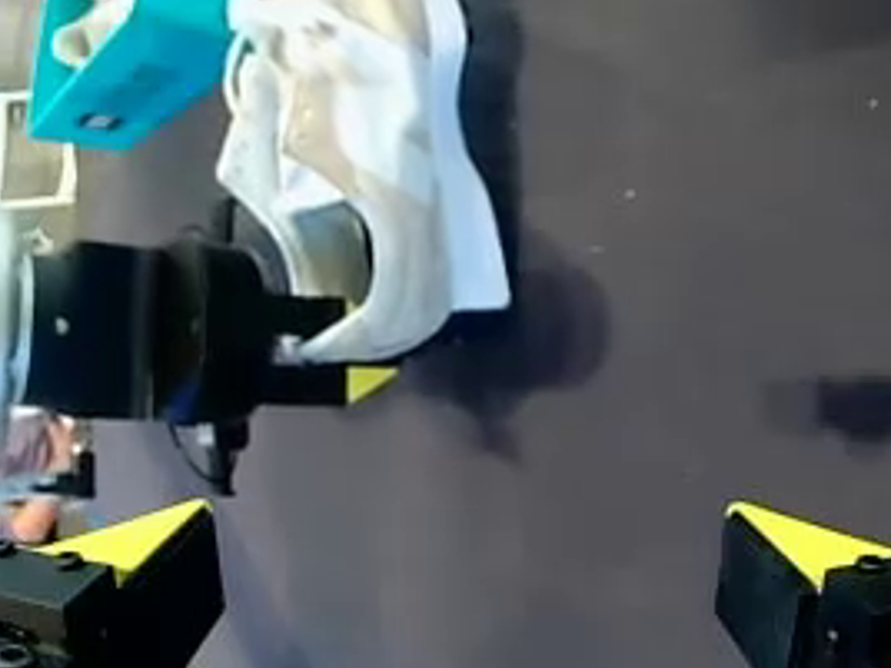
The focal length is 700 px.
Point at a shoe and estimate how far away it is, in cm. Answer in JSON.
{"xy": [347, 11], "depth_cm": 34.3}
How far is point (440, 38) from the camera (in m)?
0.37
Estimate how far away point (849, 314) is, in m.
0.28
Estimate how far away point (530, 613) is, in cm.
38.2
